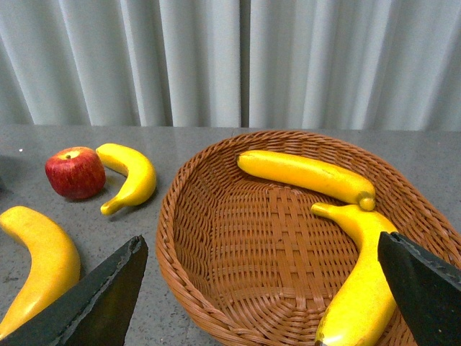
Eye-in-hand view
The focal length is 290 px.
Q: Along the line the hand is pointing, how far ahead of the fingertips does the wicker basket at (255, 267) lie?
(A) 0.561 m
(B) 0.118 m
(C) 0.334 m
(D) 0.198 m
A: B
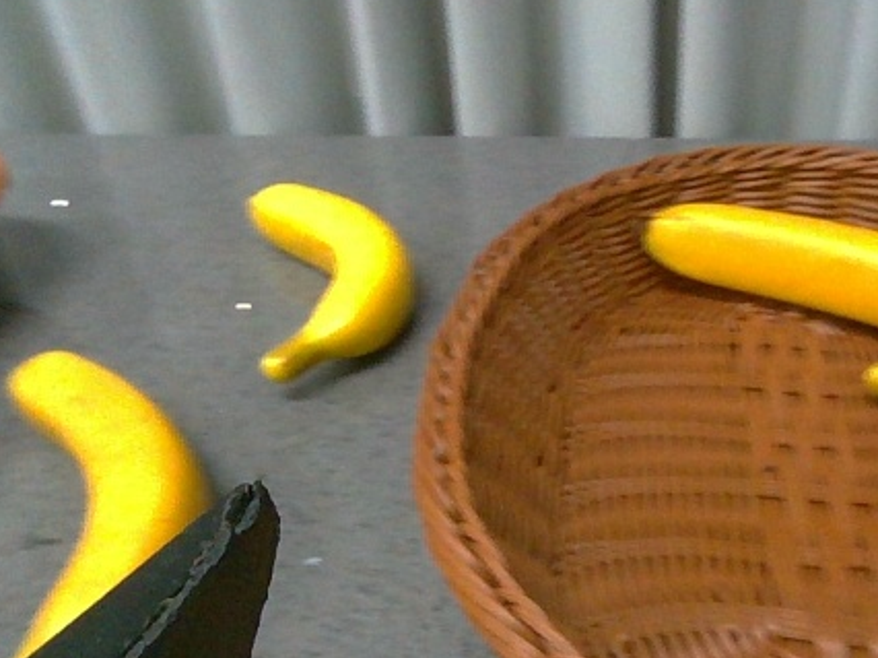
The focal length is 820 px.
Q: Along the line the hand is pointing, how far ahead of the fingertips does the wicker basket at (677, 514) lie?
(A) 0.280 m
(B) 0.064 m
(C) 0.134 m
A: C
